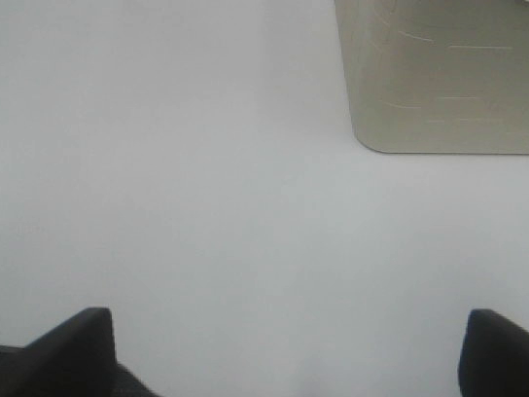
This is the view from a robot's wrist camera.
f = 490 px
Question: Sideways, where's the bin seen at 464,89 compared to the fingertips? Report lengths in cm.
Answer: That's 13.0 cm right.

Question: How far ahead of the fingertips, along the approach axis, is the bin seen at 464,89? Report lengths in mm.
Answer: Around 254 mm forward.

